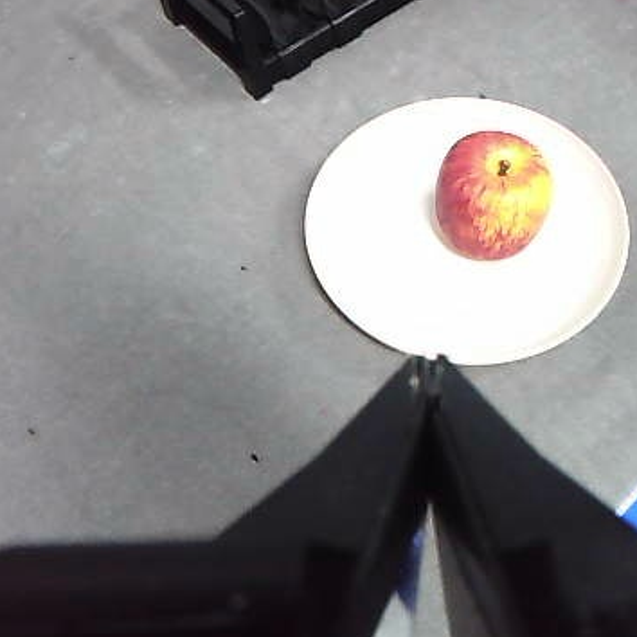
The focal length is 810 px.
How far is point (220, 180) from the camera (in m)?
0.551
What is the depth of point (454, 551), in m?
0.099
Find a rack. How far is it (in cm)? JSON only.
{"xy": [256, 31], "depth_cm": 56.5}
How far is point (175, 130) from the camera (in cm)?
57.5
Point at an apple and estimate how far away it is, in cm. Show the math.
Location: (495, 188)
Endpoints: (493, 132), (493, 260)
Span in the image = 260 - 132 = 128 px
Actual span ~ 7.8 cm
Depth = focal length * actual span / span in the image = 810 * 7.8 / 128 = 49.4 cm
